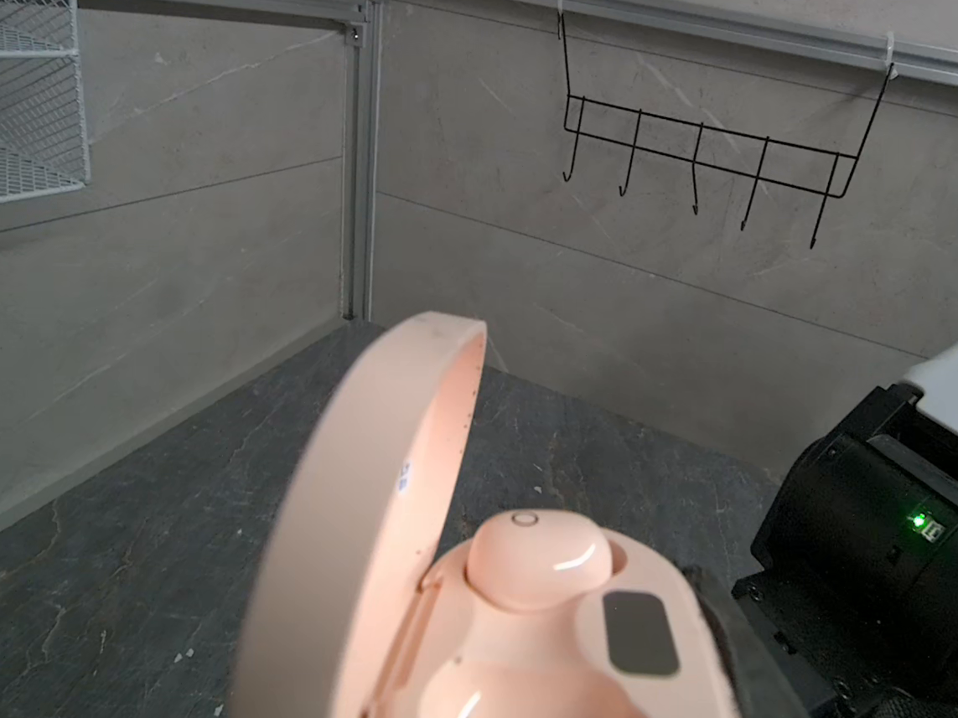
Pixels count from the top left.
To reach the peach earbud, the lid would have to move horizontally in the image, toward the right.
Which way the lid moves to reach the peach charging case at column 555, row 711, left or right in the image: right.
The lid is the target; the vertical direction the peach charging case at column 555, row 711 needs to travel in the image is up.
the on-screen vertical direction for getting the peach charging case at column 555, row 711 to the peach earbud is up
